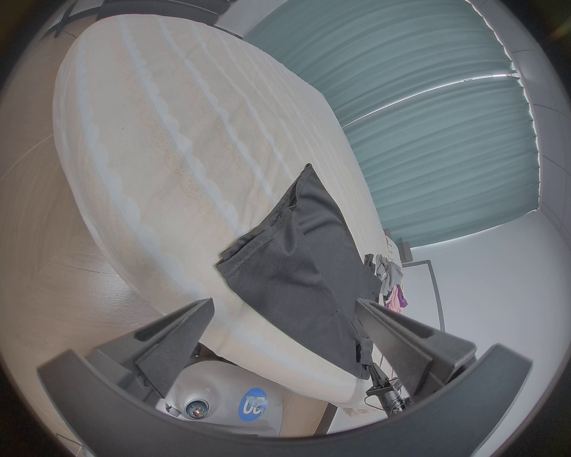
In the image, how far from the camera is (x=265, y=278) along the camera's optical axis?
0.543ft

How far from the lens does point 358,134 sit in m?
1.335

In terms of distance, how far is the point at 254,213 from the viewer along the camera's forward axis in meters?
0.186

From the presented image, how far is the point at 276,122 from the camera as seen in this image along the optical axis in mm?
280

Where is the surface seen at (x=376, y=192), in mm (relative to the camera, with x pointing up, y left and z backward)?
(415, -1041, -1586)

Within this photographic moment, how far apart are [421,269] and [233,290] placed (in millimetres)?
2107

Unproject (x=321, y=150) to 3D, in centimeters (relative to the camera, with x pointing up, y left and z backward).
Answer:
(25.0, -11.8, -45.8)

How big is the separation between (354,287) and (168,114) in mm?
500

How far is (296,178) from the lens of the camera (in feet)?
0.942

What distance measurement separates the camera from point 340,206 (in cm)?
44.9

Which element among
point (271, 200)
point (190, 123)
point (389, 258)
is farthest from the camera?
point (389, 258)

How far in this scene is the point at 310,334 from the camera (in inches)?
8.02

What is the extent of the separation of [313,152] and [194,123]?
331 mm

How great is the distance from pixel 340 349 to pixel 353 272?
0.203 meters

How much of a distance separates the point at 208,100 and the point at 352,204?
566 millimetres

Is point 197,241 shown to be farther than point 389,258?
No

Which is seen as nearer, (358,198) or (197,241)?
(197,241)

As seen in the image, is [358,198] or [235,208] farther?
[358,198]

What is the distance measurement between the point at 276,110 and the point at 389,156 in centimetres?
157.5

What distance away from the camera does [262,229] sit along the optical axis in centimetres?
18.2

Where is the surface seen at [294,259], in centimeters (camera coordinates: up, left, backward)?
(-4.0, -1.2, -20.0)

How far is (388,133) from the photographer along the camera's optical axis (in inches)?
47.45

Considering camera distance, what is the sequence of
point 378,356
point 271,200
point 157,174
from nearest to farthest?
point 157,174 → point 271,200 → point 378,356
